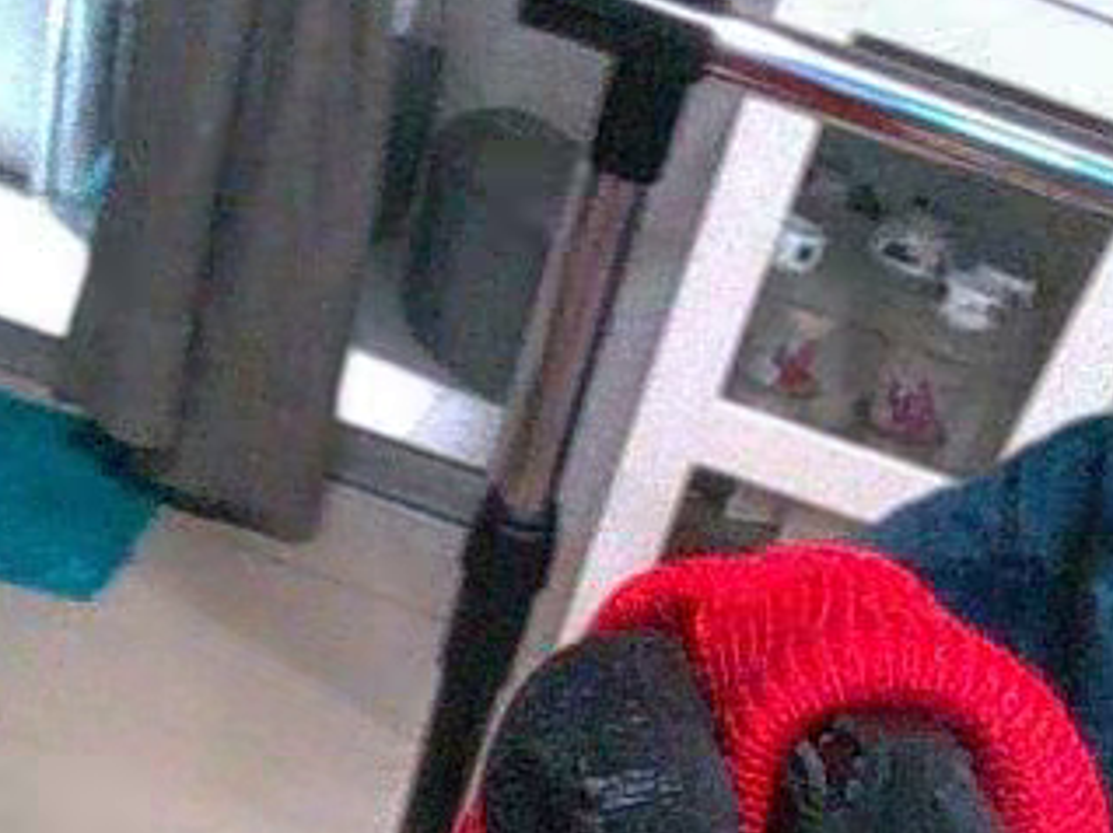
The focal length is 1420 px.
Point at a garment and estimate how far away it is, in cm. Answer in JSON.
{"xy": [204, 351], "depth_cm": 139.8}
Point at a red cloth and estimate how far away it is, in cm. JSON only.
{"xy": [796, 638], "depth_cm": 8.5}
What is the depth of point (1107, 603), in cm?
54.9
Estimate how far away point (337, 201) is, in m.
1.34
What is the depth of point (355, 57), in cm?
128.2
